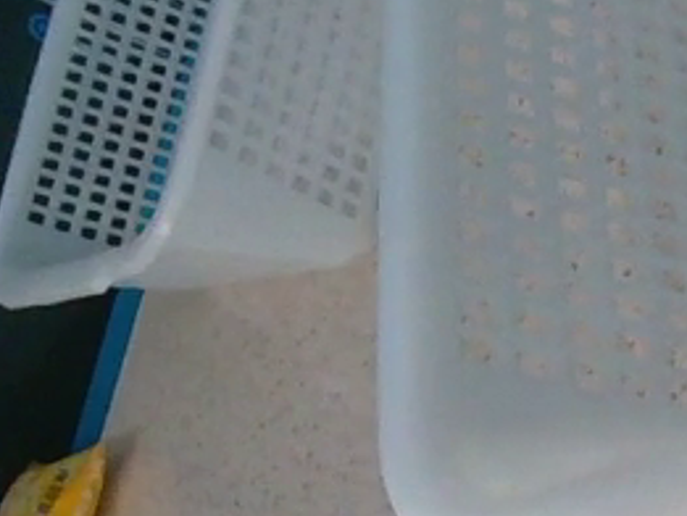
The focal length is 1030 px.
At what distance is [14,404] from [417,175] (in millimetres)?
548

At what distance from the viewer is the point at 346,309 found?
0.462m

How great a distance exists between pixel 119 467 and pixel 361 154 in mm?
288

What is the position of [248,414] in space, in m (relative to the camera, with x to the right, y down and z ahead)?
(-0.045, 0.077, 0.510)

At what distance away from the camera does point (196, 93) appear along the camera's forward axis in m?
0.382

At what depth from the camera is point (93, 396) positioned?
2.422 feet

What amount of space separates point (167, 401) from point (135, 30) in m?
0.213

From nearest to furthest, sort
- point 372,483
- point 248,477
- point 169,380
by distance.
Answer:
point 372,483 < point 248,477 < point 169,380

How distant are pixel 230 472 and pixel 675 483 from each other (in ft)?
1.263

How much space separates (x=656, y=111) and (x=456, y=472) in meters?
0.150

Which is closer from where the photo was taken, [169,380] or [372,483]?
[372,483]

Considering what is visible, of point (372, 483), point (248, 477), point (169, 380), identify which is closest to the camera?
point (372, 483)

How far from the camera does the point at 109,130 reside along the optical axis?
61.9 centimetres

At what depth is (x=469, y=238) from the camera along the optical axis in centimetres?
24.7

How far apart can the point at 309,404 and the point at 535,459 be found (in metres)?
0.259

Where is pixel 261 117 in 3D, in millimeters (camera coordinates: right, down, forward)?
(-29, -52, 404)

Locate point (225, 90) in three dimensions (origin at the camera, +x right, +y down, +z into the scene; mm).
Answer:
(-40, -58, 384)

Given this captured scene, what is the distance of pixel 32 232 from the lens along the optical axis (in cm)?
58.8

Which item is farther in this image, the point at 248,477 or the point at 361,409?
the point at 248,477

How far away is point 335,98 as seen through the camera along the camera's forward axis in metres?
0.435

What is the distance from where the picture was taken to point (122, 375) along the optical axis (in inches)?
26.65

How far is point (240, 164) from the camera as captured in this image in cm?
39.5
